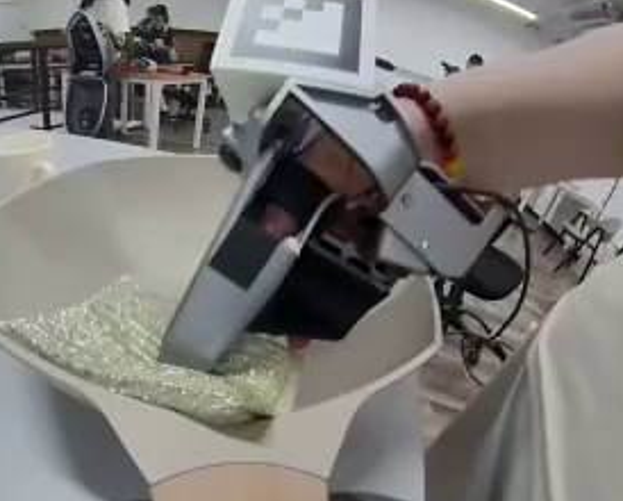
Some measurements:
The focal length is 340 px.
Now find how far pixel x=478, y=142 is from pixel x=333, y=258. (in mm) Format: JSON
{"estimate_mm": 100}
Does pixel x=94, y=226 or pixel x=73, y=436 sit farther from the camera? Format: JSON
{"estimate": "pixel x=94, y=226"}
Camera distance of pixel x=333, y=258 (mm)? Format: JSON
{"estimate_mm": 168}
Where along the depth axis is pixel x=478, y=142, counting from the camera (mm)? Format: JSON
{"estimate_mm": 181}
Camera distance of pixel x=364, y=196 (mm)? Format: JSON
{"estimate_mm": 145}
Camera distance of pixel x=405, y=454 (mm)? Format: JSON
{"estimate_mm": 213}
